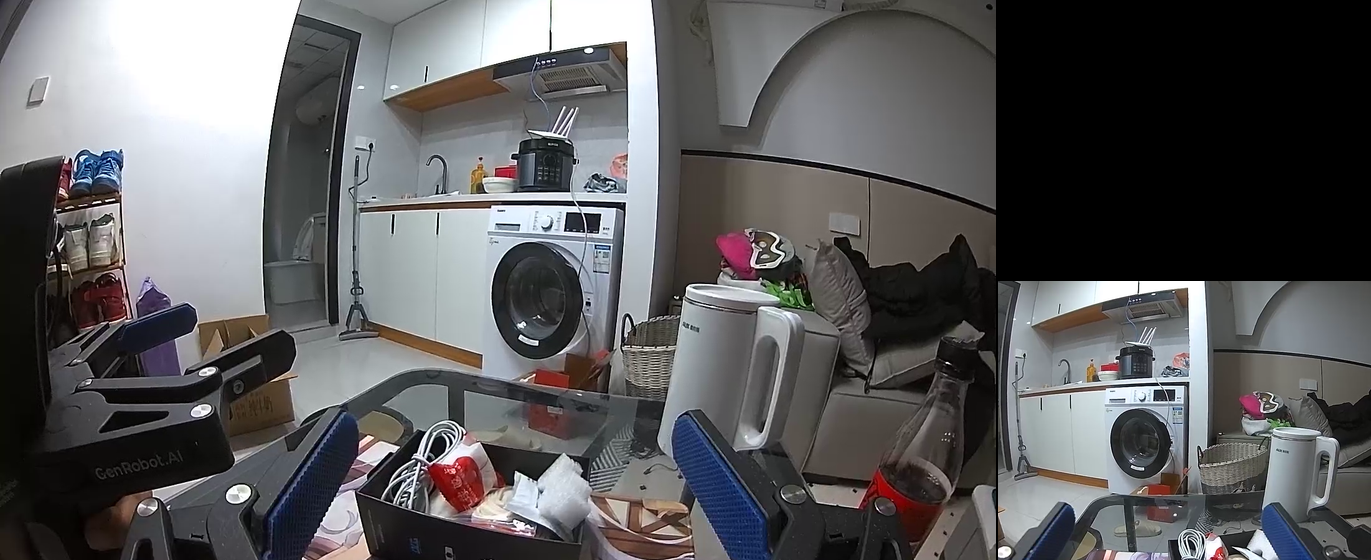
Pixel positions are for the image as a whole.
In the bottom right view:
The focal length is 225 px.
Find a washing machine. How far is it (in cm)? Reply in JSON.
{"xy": [1147, 436], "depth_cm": 160.0}
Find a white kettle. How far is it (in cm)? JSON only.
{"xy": [1301, 474], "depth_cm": 45.2}
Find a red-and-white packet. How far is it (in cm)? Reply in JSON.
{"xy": [1216, 555], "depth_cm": 26.6}
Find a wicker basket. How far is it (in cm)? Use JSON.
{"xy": [1231, 466], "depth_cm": 119.0}
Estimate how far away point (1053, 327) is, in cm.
213.4
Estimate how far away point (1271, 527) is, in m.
0.10
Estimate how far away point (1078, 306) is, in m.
1.78
